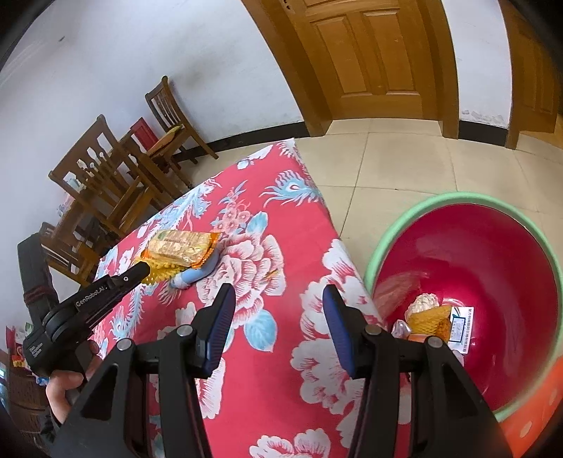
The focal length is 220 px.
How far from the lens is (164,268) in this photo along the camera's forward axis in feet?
0.749

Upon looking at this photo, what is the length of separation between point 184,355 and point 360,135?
1.396 m

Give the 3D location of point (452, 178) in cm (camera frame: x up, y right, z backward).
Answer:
(25.8, 80.5, -74.7)

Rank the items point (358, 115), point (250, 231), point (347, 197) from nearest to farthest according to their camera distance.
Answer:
1. point (250, 231)
2. point (347, 197)
3. point (358, 115)

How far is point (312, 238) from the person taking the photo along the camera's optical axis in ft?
0.697

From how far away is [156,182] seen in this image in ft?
4.234

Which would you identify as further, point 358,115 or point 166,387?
point 358,115

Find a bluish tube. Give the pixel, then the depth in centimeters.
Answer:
[197,275], 23.6 centimeters

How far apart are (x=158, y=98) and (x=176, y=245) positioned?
6.295 feet

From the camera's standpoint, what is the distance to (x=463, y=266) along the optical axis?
0.800 feet

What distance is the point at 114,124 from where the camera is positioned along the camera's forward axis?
201.9cm

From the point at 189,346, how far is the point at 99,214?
1.226 metres

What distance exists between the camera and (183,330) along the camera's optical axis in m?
0.074

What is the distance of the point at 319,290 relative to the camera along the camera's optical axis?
178 millimetres

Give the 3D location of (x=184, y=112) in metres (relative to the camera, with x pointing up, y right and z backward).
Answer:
(1.079, -0.857, -1.586)

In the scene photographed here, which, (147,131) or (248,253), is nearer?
(248,253)

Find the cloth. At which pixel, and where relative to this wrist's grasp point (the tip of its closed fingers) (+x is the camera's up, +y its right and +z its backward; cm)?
(267, 370), offset (-7.6, -1.1, -2.3)

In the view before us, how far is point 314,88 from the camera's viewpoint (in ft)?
3.804
